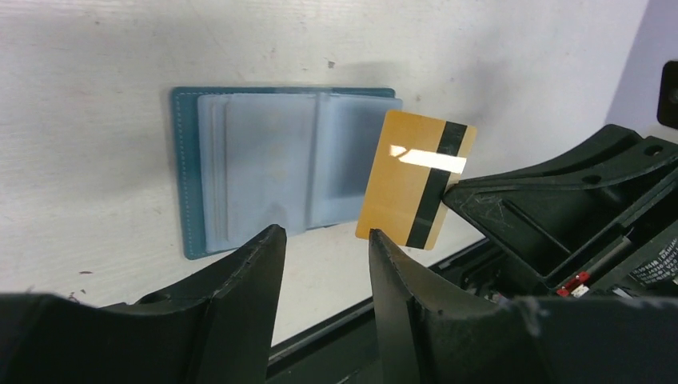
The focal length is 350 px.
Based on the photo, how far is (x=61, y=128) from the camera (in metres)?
0.15

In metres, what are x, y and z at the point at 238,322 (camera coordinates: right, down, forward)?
(-0.024, 0.031, 0.085)

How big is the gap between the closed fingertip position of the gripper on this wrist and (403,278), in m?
0.07

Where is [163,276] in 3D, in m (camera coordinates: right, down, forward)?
(-0.106, 0.049, 0.210)

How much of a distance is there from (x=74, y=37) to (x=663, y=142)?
0.967 feet

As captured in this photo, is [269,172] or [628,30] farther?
[628,30]

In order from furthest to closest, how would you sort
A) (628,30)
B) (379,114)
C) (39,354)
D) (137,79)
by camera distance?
1. (628,30)
2. (379,114)
3. (137,79)
4. (39,354)

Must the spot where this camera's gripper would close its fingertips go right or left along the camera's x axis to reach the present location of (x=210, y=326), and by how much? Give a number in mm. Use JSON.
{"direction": "left", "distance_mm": 19}

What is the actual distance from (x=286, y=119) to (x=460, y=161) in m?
0.11

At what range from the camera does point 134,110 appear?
16.9 centimetres

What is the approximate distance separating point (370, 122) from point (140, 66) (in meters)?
0.14

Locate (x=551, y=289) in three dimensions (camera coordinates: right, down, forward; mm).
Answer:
(128, 56, 205)

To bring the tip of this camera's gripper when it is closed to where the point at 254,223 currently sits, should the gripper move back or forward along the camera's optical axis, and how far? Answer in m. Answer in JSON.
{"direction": "forward", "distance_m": 0.074}

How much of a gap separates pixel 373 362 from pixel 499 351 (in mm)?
402

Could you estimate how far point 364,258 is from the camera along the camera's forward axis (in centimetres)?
32.1

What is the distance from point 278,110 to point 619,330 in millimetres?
196

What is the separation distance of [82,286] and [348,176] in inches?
6.76

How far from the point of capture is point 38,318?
3.3cm

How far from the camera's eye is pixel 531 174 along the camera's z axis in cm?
21.2

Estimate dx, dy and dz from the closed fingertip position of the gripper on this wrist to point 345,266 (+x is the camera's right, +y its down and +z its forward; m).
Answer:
(0.013, 0.045, 0.161)

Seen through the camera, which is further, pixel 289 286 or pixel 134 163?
pixel 289 286

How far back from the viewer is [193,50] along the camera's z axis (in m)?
0.17

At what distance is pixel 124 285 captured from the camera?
198 mm

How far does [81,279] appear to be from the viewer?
18.3 centimetres

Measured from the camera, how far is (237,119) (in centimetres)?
19.6

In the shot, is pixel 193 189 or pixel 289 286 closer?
pixel 193 189

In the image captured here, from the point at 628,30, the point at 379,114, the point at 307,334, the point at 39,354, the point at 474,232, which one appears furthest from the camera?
the point at 628,30
